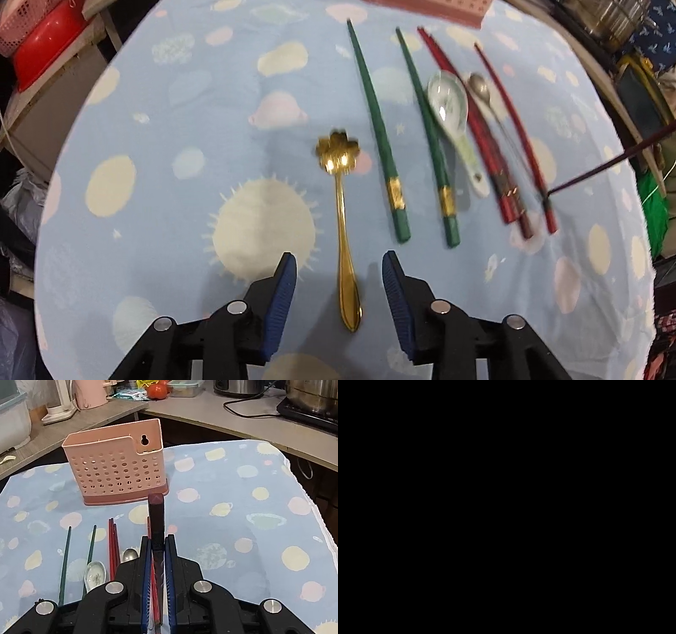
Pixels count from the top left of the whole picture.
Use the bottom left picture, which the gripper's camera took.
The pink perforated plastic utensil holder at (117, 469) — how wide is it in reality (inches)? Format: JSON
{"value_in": 7.2}
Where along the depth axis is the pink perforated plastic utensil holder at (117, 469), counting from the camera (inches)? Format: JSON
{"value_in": 16.5}
